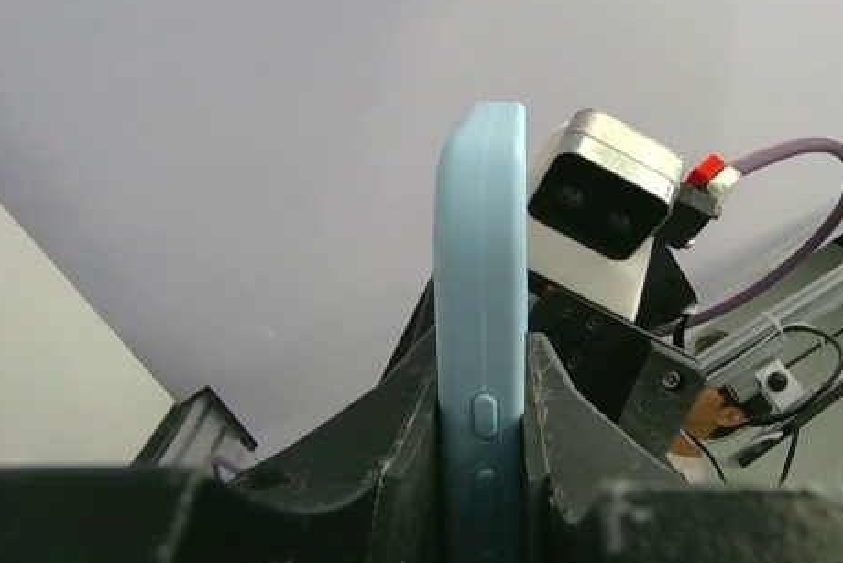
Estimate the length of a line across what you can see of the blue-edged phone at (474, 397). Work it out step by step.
True span ≈ 1.1 cm
Opposite edges: (438, 397), (523, 397)
Span in the image = 523 - 438 = 85 px
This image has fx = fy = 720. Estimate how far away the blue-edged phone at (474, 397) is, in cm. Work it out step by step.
Distance = focal length · true span / span in the image = 720 · 1.1 / 85 = 9.3 cm
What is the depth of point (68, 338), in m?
0.66
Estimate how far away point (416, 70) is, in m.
0.77
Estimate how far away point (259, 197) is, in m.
0.77
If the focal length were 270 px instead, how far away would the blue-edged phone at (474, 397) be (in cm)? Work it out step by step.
Distance = focal length · true span / span in the image = 270 · 1.1 / 85 = 3.5 cm
